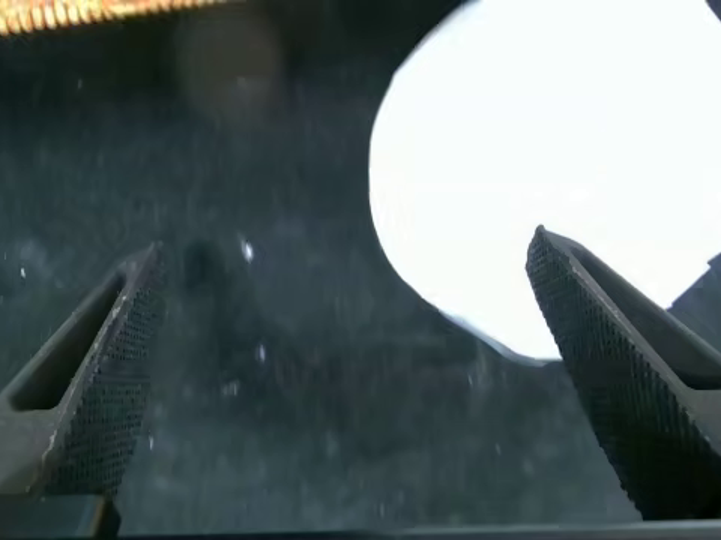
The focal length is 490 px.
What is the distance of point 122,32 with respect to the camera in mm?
116

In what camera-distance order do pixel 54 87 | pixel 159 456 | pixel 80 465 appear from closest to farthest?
1. pixel 80 465
2. pixel 54 87
3. pixel 159 456

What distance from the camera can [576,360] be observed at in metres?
0.103

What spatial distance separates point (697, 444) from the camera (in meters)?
0.073

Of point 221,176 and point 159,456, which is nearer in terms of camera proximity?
point 221,176

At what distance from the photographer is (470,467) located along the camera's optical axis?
19.2 centimetres

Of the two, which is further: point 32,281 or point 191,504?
point 191,504

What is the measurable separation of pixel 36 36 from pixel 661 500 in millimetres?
162

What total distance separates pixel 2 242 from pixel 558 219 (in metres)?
0.154

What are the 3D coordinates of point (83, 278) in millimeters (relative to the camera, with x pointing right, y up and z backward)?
(-79, -2, -131)

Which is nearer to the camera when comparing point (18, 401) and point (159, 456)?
point (18, 401)

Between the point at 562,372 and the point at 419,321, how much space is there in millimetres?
62

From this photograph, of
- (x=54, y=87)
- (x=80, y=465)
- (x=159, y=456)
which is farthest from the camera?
(x=159, y=456)

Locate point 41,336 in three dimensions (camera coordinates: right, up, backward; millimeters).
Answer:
(-95, -20, -135)

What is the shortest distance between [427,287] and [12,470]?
12.2 cm

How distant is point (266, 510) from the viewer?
176 mm

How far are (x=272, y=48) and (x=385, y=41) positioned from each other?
0.031m

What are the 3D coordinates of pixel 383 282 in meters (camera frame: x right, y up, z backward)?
(0.007, -0.004, -0.155)

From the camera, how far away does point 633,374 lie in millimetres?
86

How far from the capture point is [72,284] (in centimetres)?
13.1

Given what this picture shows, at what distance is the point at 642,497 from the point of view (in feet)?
0.276

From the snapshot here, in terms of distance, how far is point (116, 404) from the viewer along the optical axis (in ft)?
0.276

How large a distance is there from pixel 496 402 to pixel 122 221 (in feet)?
0.464
